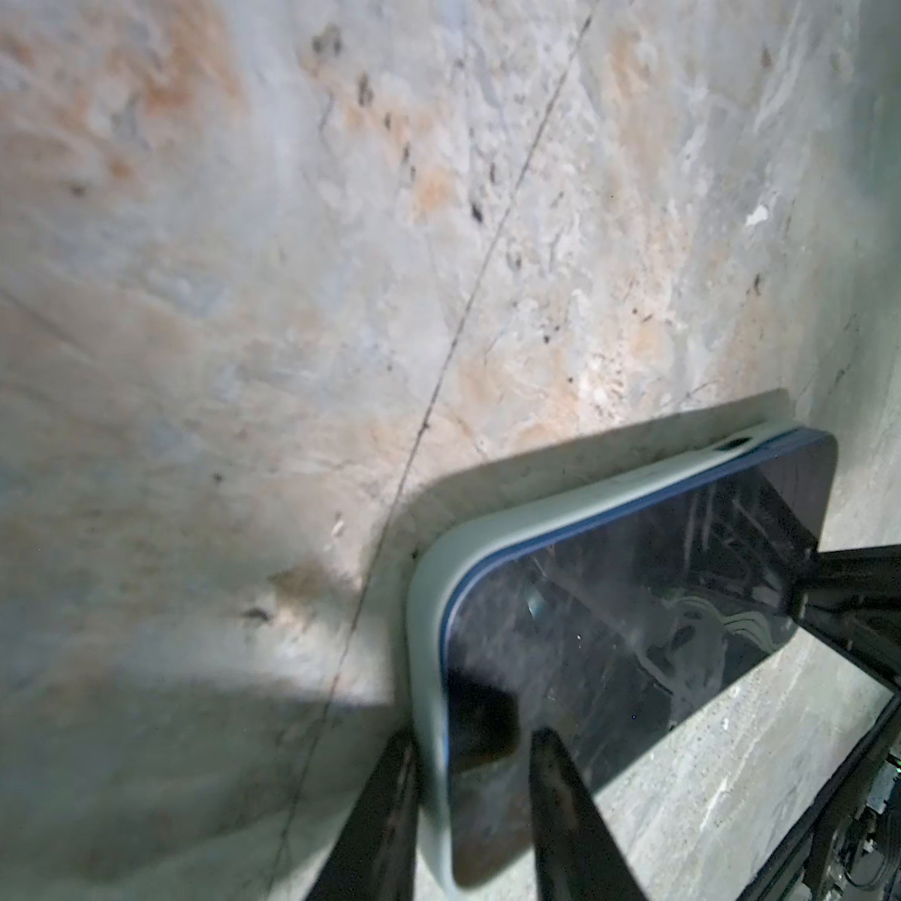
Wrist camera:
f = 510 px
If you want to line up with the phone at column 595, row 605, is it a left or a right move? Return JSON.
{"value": "right"}
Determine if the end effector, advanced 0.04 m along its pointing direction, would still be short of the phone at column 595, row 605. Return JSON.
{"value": false}
